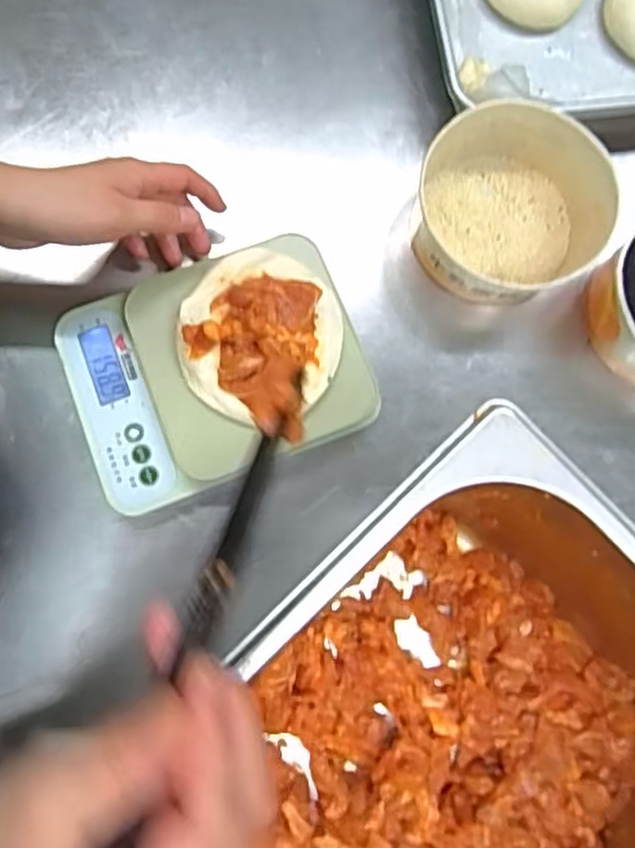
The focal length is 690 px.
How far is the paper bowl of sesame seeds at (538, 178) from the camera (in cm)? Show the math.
Opposite edges: (416, 203), (620, 203)
Real size: about 14.4 cm
Size in the image = 620 - 416 = 204 px
Distance = focal length * real size / size in the image = 690 * 14.4 / 204 = 48.7 cm
